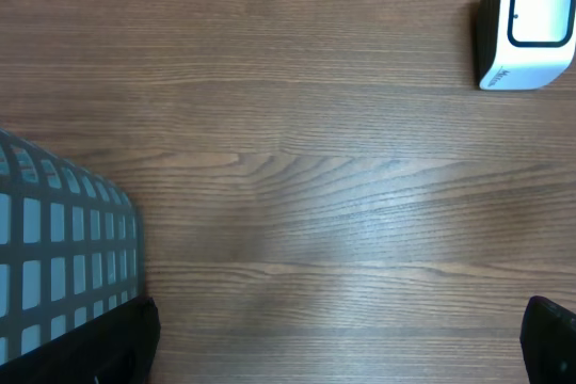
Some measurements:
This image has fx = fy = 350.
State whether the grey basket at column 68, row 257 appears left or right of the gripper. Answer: left
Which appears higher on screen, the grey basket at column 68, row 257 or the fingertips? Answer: the grey basket at column 68, row 257
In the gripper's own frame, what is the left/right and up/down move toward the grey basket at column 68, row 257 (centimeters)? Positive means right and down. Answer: [-17.8, 6.8]
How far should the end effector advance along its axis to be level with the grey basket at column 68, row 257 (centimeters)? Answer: 11.6
